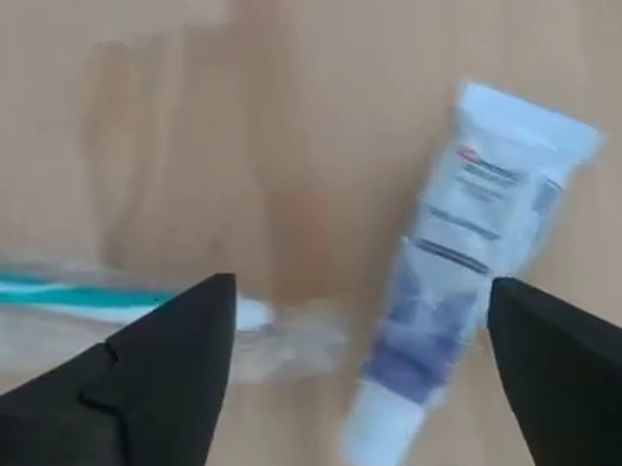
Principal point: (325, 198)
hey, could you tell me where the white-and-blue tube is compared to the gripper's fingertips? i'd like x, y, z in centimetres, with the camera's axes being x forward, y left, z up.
(2.4, -2.4, 0.3)
